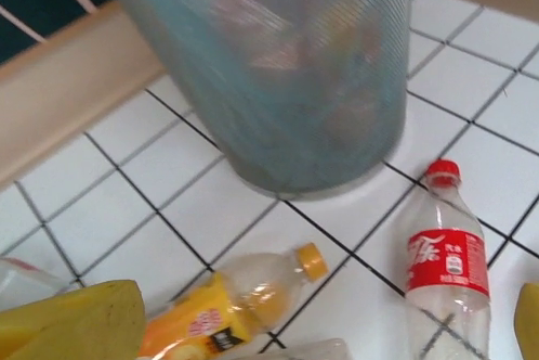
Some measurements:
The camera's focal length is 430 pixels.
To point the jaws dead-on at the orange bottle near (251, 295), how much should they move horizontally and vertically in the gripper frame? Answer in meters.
Left: 0.058m and down: 0.181m.
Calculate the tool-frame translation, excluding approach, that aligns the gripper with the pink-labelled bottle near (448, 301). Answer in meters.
Right: 0.088m and down: 0.163m.
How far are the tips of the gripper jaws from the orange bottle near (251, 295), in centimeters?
26.2cm.
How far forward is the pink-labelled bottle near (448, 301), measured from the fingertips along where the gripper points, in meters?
0.156m.
